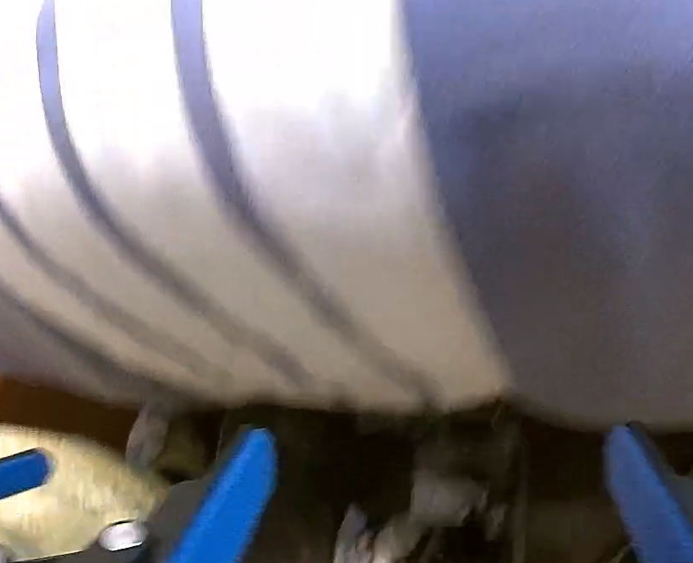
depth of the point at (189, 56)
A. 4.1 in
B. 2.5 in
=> A. 4.1 in
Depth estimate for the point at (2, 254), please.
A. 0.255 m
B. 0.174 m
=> B. 0.174 m
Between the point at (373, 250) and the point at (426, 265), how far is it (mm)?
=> 13 mm
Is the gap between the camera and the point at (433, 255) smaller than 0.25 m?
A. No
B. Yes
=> B. Yes
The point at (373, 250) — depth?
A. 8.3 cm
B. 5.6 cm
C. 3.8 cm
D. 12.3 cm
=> D. 12.3 cm
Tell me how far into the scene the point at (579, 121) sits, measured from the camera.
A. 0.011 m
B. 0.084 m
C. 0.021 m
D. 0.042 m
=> B. 0.084 m
